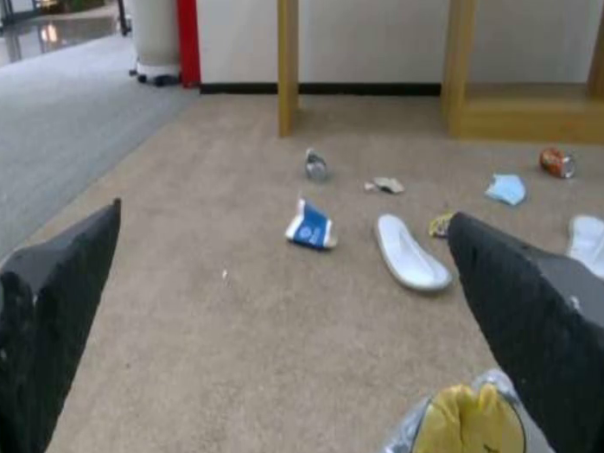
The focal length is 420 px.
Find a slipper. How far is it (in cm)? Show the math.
Pixel: (410, 252)
Edges: (390, 272), (420, 245)
Size in pixels = √((420 - 390)² + (272 - 245)²) = 40 px
Physical size ≈ 9.2 cm
Depth = focal length · physical size / size in pixels = 420 · 9.2 / 40 = 96.6 cm
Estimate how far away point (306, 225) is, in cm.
102.8
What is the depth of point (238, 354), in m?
0.76
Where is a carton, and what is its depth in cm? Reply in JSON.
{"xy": [309, 227], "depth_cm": 102.2}
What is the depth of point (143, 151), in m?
1.65
